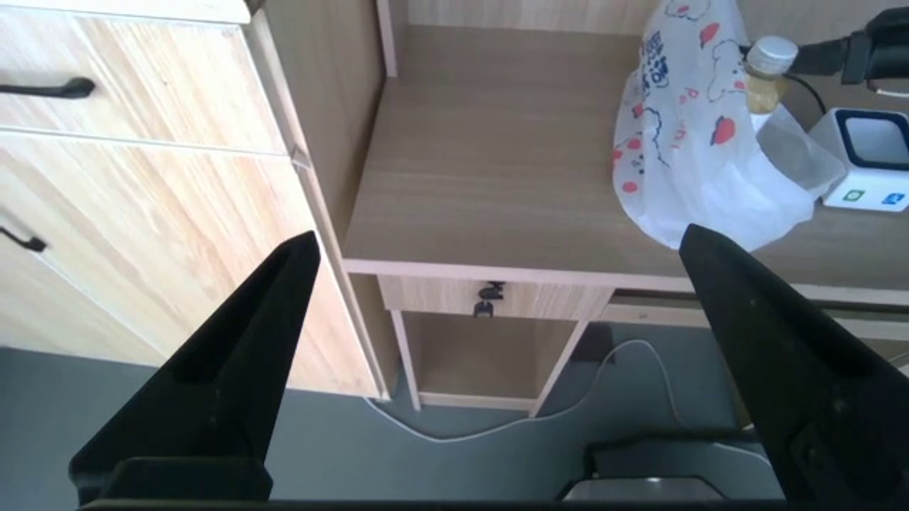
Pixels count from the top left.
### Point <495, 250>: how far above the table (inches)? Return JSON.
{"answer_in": 0.0}

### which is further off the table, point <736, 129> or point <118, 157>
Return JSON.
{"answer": "point <736, 129>"}

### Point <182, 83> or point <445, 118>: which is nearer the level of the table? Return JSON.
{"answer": "point <445, 118>"}

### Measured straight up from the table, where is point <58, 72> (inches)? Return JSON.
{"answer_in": 7.2}

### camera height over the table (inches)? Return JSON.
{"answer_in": 17.0}

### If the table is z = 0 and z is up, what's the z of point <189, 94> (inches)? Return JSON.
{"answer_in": 6.8}

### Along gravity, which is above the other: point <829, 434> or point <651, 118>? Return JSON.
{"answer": "point <829, 434>"}

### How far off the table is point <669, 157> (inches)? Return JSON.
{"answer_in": 2.6}

